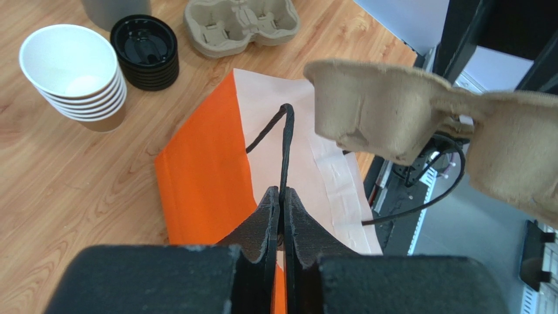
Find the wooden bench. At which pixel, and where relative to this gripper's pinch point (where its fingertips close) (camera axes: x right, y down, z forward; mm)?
(59, 196), offset (-323, 35, 256)

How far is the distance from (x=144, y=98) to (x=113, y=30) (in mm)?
113

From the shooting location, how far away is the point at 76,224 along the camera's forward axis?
405 millimetres

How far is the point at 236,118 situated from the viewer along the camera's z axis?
23.7 cm

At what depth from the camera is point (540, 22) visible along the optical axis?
0.521 ft

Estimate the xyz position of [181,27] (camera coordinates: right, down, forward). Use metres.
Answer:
(-0.192, -0.249, 0.531)

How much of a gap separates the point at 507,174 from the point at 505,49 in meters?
0.101

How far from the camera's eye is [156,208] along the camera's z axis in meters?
0.447

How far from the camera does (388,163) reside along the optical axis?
2.057 ft

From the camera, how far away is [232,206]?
25.5 cm

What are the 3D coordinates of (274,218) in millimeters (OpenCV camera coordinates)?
(-3, 21, 101)

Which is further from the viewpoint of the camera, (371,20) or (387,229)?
(371,20)

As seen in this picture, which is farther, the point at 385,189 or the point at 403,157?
the point at 385,189

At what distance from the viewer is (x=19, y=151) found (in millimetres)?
401

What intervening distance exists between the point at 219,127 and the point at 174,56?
233mm

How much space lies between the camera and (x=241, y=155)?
0.236 m

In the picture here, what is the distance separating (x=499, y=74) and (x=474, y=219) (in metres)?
0.404

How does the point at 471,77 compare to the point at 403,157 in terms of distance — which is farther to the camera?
the point at 471,77

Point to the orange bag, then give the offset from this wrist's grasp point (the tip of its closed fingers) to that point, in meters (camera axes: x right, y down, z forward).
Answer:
(206, 176), offset (-0.078, -0.001, 0.142)
